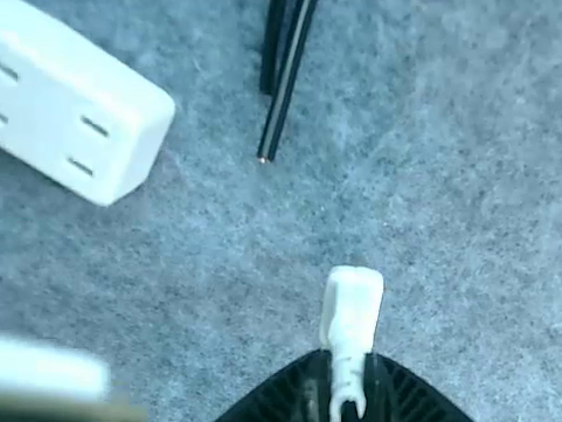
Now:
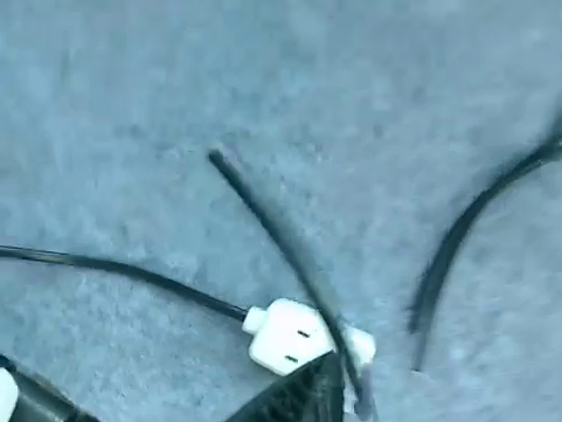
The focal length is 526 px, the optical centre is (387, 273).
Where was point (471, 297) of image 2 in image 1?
[369, 35]
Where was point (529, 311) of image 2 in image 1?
[470, 65]
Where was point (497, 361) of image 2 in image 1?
[412, 156]
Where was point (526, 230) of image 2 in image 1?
out of view
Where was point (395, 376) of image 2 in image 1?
[244, 178]
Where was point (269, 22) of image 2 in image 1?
out of view
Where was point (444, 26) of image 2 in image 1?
out of view
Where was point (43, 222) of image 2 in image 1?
out of view
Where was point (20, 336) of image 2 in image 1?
out of view
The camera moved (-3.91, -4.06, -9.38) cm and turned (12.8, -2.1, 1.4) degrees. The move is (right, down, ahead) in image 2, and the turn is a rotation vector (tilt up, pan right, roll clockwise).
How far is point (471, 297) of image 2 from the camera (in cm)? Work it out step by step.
Match in image 1: (369, 35)
Lens distortion: small
Corrected for the turn = (369, 35) rotated by (-12.8, 2.1, -1.4) degrees = (385, 166)
Parallax in y = 166 - 297 = -131 px
Pixels from centre = 166 - 273 = -107 px
Depth = (focal length * move down - pixels from centre * move ahead) / parallax = (526 * (-4.06) - (-107) * (-9.38)) / (-131) = (-2135.56 - 1003.66) / (-131) = -3139.22 / (-131) = 24.0 cm
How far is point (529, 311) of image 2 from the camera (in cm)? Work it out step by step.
Match in image 1: (470, 65)
Lens distortion: small
Corrected for the turn = (470, 65) rotated by (-12.8, 2.1, -1.4) degrees = (481, 189)
Parallax in y = 189 - 311 = -122 px
Pixels from centre = 189 - 273 = -84 px
Depth = (focal length * move down - pixels from centre * move ahead) / parallax = (526 * (-4.06) - (-84) * (-9.38)) / (-122) = (-2135.56 - 787.92) / (-122) = -2923.48 / (-122) = 24.0 cm
